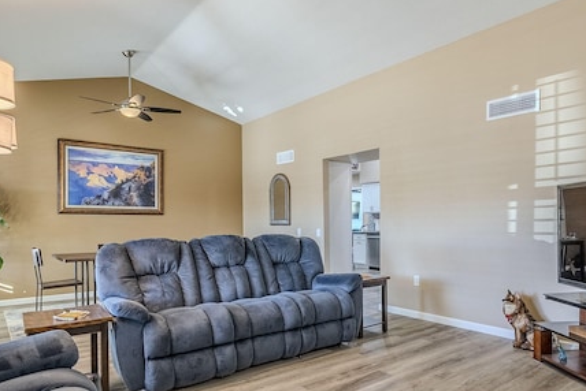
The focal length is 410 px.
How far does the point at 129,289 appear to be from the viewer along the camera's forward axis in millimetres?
3124

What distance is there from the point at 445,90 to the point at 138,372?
3.91m

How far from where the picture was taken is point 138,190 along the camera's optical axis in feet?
22.9

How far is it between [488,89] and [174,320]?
3576 mm

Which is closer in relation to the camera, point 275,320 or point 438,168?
point 275,320

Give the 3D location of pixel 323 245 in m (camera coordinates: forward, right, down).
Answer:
(6.06, 0.47, 0.76)

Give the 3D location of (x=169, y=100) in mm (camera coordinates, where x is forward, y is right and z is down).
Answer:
(7429, -2186, -1679)

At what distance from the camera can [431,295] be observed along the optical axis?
4459 mm

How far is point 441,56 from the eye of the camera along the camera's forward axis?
441cm

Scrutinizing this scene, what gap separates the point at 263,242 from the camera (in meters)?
4.07

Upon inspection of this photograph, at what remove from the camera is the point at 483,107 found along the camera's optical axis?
402 centimetres

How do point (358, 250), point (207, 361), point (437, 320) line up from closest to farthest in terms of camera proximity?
1. point (207, 361)
2. point (437, 320)
3. point (358, 250)

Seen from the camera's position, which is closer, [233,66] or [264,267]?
[264,267]

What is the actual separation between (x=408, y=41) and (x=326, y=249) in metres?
3.06

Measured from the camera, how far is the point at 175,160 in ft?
24.3

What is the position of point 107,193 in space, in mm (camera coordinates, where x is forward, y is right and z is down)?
(6755, -2991, -20)

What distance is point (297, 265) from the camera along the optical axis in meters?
4.04

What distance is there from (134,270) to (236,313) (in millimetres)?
905

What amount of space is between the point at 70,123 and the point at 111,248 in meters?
4.06

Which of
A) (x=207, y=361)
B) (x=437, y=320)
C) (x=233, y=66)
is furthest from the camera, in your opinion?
(x=233, y=66)

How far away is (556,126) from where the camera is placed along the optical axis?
3489mm

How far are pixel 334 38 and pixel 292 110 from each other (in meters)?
2.05
